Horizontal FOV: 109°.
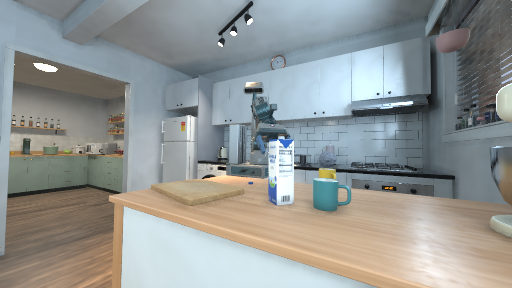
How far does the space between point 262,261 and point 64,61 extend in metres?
3.21

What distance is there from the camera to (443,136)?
163.1 cm

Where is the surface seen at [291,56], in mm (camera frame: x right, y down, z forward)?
(542, -1337, 2837)

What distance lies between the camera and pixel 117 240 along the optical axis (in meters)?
0.69

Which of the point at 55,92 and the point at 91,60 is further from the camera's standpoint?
the point at 55,92

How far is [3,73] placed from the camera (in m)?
1.86

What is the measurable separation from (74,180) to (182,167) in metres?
3.95

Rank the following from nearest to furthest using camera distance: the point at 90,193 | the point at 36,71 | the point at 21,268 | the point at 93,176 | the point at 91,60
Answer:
the point at 21,268, the point at 91,60, the point at 36,71, the point at 90,193, the point at 93,176

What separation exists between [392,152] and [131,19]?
342.9cm

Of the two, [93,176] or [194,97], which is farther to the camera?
[93,176]

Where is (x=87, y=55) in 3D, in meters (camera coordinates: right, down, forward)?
(-2.207, -1.159, 2.432)

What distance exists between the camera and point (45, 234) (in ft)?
7.54

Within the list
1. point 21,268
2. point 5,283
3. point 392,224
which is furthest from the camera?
point 21,268

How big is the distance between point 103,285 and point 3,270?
40.16 inches

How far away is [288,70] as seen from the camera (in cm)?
250.3

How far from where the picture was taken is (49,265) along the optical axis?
170.0 cm

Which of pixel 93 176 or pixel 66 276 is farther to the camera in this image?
pixel 93 176

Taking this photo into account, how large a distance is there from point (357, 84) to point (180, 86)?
8.772ft

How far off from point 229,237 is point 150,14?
2.62 m

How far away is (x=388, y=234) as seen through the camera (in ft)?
1.36

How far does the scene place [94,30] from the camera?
207.3 cm

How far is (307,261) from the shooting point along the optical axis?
1.104 feet

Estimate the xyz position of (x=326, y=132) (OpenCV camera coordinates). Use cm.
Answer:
(96.5, -15.7, 254.1)
